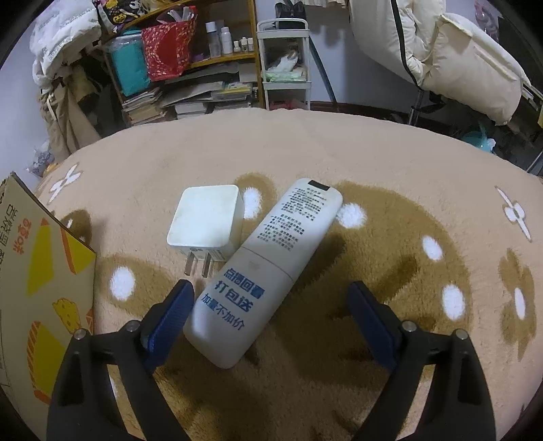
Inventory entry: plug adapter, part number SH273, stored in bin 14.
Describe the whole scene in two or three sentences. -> A white plug adapter and a long white object with printed lettering rest on a beige fleece surface with brown and white patterns, with two dark gripper fingers in front of them. A box with yellow patches stands at the left edge. Behind the surface are shelves holding papers, bottles and a red bag, along with a small white cart and some pale padded items.
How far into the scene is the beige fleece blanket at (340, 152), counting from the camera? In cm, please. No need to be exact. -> 19
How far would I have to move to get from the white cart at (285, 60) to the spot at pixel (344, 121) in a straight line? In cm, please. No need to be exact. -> 68
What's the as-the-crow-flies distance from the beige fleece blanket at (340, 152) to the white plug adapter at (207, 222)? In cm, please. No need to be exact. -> 14
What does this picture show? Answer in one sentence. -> A dark gripper reaches toward a white two-pronged plug adapter and a long white object with printed text, both lying on a beige patterned fleece surface.
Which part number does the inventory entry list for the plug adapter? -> The part number listed is SH273.
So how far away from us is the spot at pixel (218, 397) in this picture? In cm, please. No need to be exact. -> 9
